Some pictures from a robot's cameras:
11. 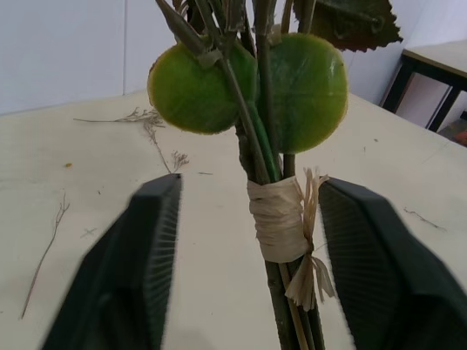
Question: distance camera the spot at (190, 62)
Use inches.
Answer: That's 3.5 inches.

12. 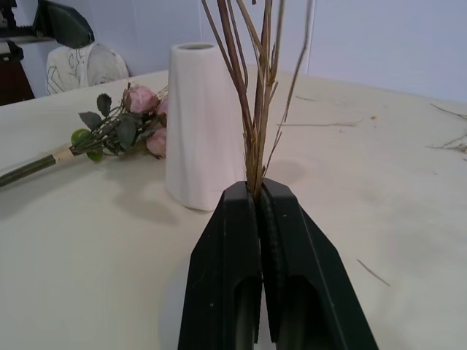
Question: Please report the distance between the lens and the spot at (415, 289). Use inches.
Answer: That's 8.4 inches.

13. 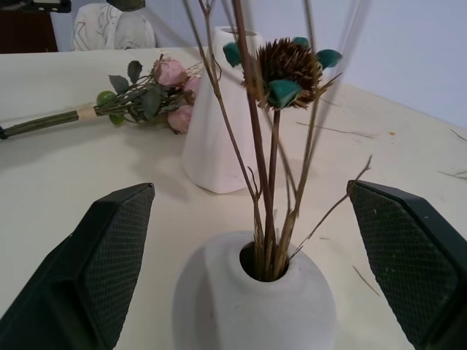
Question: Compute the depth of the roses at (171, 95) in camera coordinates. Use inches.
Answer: It's about 13.7 inches away.

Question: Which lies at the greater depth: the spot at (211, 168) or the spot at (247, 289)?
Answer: The spot at (211, 168) is farther.

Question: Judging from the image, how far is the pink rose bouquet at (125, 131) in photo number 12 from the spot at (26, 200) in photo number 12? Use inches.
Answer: That's roughly 5.2 inches.

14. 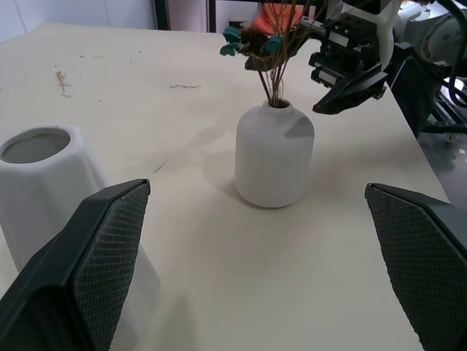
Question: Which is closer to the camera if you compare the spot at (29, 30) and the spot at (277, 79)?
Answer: The spot at (277, 79) is closer.

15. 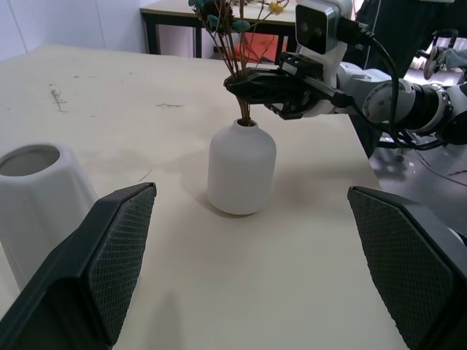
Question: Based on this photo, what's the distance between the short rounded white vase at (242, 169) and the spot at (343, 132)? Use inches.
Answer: Around 11.3 inches.

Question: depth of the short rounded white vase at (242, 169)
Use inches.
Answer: It's about 11.0 inches away.

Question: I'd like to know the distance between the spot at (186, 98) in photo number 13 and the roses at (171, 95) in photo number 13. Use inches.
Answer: Estimated: 0.8 inches.

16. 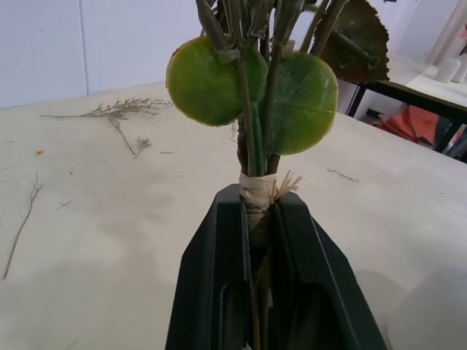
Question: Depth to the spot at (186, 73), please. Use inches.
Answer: Roughly 3.0 inches.

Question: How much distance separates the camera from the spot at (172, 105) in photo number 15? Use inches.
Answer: Estimated at 21.4 inches.

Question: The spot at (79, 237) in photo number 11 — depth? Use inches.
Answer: Close to 12.4 inches.

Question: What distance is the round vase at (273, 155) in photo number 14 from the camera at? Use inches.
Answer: It's roughly 10.7 inches from the lens.

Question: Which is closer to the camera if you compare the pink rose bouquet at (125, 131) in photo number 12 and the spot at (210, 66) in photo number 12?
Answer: The spot at (210, 66) in photo number 12, by the look of it.

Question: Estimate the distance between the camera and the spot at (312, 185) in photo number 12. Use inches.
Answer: It's roughly 12.6 inches from the lens.

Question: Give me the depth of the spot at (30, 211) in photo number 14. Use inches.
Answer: Approximately 5.6 inches.

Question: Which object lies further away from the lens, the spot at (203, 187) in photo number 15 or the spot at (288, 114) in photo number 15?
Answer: The spot at (203, 187) in photo number 15 is farther.

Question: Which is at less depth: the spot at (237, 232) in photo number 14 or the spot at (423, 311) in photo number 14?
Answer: It looks like the spot at (423, 311) in photo number 14 is nearer.

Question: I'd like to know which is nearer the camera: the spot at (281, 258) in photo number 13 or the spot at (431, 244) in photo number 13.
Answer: Going with the spot at (431, 244) in photo number 13.

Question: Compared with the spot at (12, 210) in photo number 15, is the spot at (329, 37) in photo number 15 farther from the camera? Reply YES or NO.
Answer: YES.

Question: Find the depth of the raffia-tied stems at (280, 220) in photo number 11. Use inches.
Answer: Depth: 4.0 inches.

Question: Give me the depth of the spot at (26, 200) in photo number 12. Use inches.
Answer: Around 12.4 inches.

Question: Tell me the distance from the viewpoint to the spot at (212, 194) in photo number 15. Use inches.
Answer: It's roughly 12.2 inches from the lens.

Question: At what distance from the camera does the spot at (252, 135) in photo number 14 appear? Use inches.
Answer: The spot at (252, 135) in photo number 14 sits about 10.7 inches away.

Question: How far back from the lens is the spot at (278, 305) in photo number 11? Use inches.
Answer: The depth is 4.4 inches.

